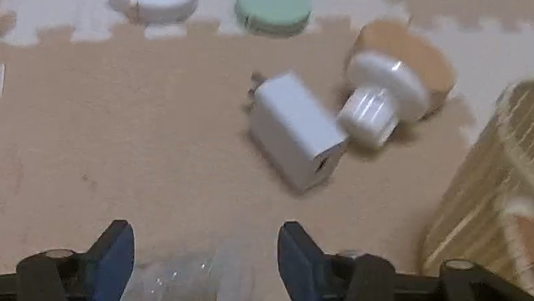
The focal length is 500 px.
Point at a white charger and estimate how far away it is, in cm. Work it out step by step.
Pixel: (302, 140)
Edge pixels: (259, 85), (330, 174)
Apparent span = √((330 - 259)² + (174 - 85)²) = 114 px
Actual span ≈ 5.6 cm
Distance = focal length · actual span / apparent span = 500 · 5.6 / 114 = 24.6 cm
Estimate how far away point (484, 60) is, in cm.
32.7
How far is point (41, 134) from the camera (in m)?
0.254
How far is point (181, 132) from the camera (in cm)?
26.3
